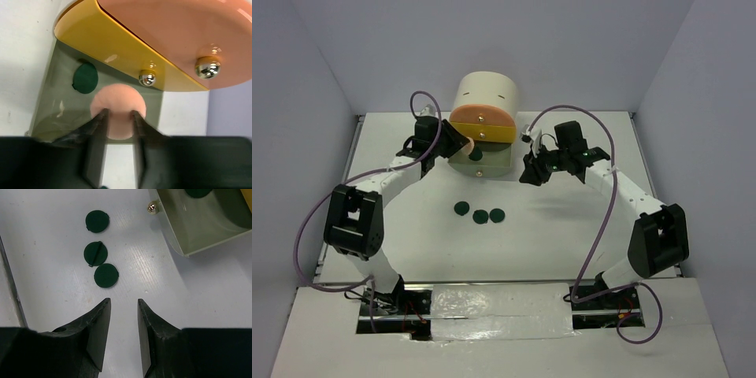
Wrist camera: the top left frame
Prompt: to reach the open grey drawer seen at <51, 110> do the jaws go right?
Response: no

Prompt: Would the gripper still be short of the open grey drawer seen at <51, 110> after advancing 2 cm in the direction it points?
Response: yes

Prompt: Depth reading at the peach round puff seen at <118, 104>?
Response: 14 cm

